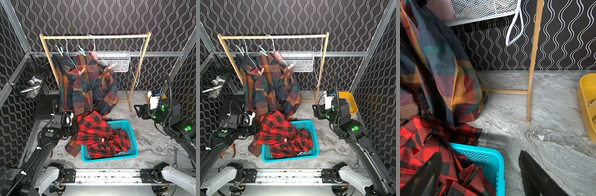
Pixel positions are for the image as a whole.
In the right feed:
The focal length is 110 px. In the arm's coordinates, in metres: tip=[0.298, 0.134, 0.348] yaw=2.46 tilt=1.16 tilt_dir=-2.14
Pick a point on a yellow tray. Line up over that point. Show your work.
Yellow tray: at (594, 135)
Where the gripper would land: (508, 183)
Offset right in the picture ≈ 0.267 m
Offset up in the picture ≈ 0.103 m
Picture right, in the arm's axes = (cos(yaw), sin(yaw)) = (cos(2.46), sin(2.46)) = (-0.777, 0.630)
Picture up, in the arm's axes = (-sin(yaw), cos(yaw)) = (-0.630, -0.777)
Move = offset right × picture right + offset up × picture up = 0.267 × (-0.777, 0.630) + 0.103 × (-0.630, -0.777) = (-0.272, 0.088) m
New position = tip + move = (0.298, 0.134) + (-0.272, 0.088) = (0.026, 0.222) m
Length of the move = √((-0.272)² + 0.088²) = 0.286 m
Lined up to begin with (within 0.02 m)? 0.286 ≥ 0.02, so no
